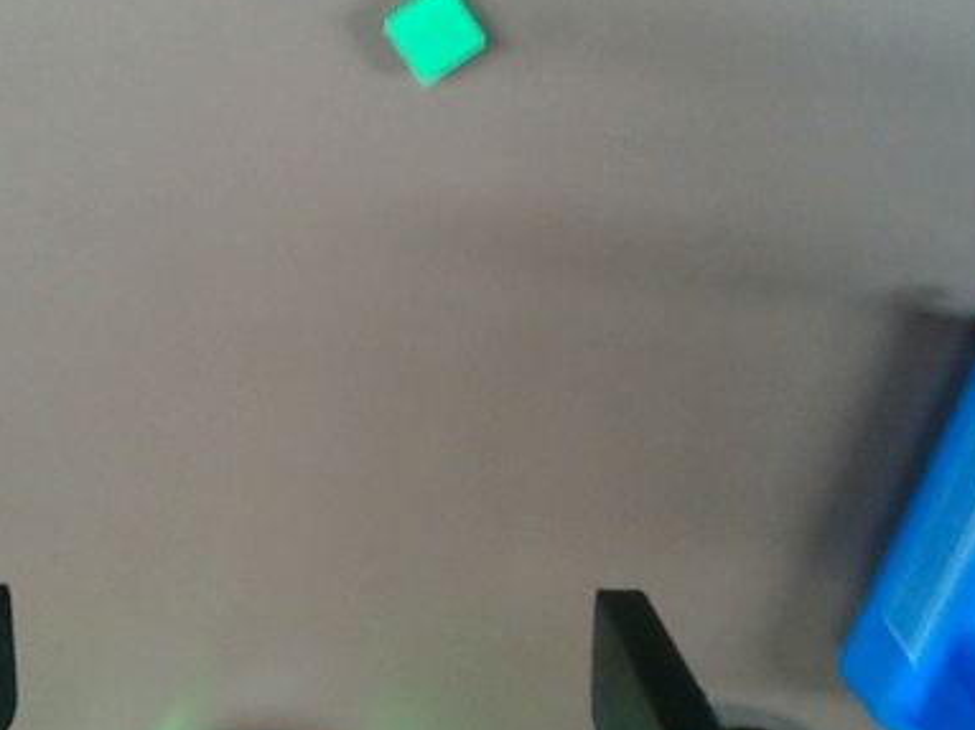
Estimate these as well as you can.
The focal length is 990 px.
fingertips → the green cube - 34.8 centimetres
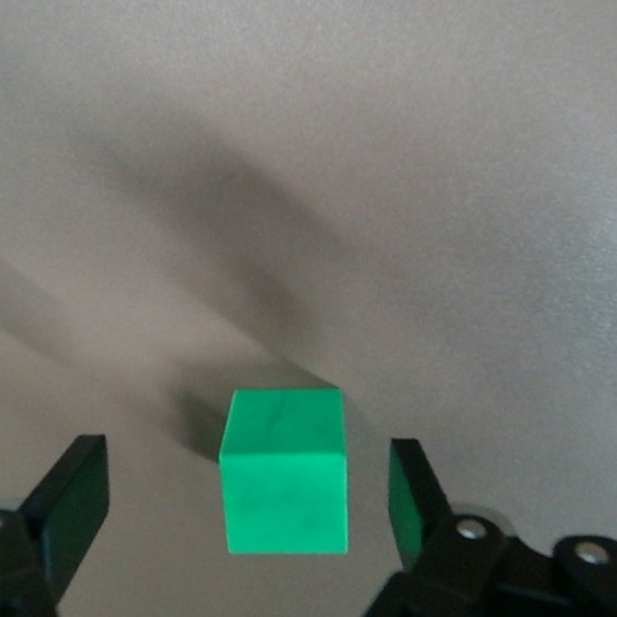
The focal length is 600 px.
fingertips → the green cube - 2.5 centimetres
